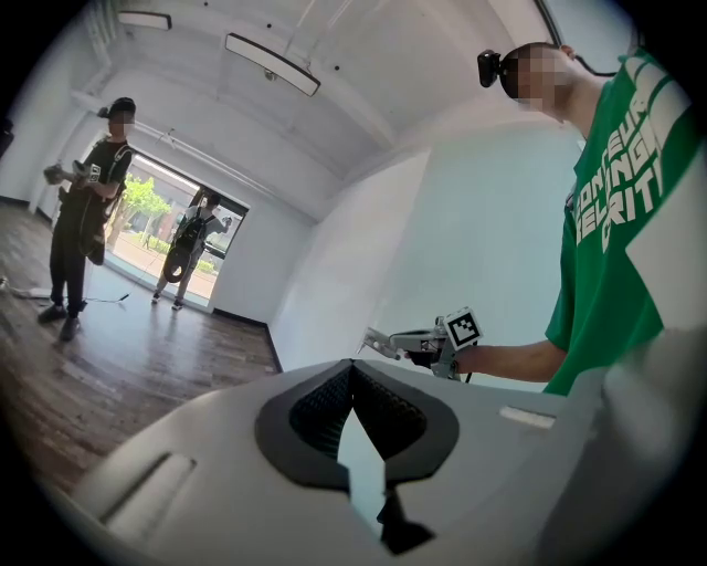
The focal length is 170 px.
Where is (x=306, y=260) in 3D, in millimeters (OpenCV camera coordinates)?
(-665, -282, 2288)

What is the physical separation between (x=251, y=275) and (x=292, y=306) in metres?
0.933

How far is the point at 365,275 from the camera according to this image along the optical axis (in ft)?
3.940

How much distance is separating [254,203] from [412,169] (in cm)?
224.1

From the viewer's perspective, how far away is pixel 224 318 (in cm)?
213.5

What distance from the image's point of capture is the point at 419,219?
3.331ft

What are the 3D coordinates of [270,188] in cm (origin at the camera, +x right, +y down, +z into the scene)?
(-119.9, -131.8, 207.0)

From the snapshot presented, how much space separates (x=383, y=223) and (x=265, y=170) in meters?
2.118

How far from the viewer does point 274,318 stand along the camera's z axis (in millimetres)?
2398

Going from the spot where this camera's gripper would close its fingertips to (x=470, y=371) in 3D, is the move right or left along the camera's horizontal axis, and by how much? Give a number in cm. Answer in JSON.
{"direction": "right", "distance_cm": 23.2}

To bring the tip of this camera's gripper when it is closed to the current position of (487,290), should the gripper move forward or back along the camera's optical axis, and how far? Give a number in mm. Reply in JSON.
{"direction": "forward", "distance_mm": 467}

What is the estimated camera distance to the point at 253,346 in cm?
186.2

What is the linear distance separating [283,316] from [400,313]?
1805 millimetres

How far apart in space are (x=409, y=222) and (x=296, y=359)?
1521mm

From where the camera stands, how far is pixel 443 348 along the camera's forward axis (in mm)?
300

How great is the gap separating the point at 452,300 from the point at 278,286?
2.505 m

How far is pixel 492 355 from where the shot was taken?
10.22 inches

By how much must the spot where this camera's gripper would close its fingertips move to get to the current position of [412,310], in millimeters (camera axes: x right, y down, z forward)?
(288, 97, 697)

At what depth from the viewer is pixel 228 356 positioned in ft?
4.664

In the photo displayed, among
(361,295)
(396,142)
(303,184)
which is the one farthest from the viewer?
(303,184)

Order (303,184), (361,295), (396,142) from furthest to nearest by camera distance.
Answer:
(303,184) → (396,142) → (361,295)

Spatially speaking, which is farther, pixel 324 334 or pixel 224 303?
pixel 224 303

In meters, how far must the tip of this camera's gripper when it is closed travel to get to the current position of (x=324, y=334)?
1.266

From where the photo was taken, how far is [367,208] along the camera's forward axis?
159.2cm

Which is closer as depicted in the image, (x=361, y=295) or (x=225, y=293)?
(x=361, y=295)

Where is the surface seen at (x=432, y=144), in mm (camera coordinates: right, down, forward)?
(742, -1287, 1231)
